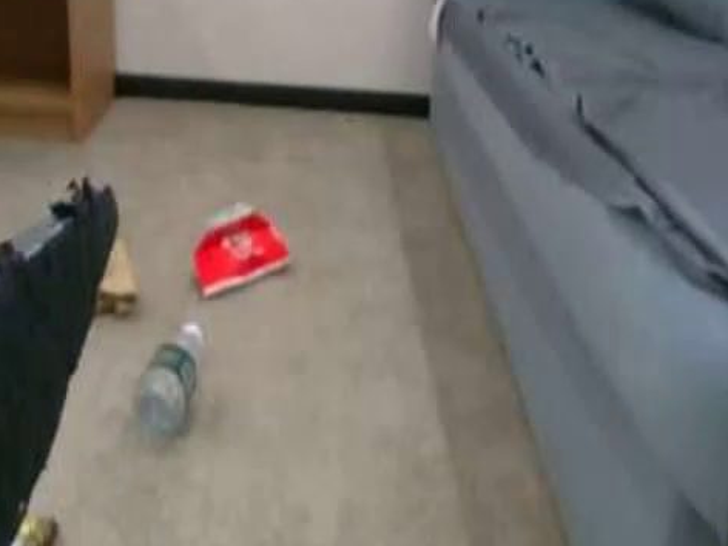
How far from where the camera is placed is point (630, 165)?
0.703 m

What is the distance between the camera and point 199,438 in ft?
2.913

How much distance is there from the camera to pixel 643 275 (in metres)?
0.593

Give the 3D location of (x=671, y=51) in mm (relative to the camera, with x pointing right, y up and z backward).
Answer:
(487, 264, -1172)

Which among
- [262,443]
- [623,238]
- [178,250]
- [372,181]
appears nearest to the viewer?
[623,238]

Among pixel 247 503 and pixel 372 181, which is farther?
pixel 372 181

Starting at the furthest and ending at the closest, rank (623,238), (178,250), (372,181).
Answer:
(372,181) > (178,250) > (623,238)

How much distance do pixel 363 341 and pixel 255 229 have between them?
0.836 feet

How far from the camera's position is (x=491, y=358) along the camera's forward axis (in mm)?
1083

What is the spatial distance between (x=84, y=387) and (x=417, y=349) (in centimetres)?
45.1

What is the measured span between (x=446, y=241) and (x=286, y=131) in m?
0.577

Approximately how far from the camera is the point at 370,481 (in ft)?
2.819

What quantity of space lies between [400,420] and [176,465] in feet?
0.909

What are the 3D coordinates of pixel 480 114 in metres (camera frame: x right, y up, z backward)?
(0.181, 0.186, -1.161)

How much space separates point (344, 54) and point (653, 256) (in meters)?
1.422

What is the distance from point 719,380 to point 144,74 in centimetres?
166.7

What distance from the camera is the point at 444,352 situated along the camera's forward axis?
108.6 centimetres

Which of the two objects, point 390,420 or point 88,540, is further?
point 390,420

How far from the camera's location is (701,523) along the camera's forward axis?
56.0cm

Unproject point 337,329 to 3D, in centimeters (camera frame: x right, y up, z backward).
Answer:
(-4.0, -6.1, -111.2)

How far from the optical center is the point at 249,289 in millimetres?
1178

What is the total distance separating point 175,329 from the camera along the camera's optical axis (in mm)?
1071

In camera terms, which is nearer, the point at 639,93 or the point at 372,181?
the point at 639,93
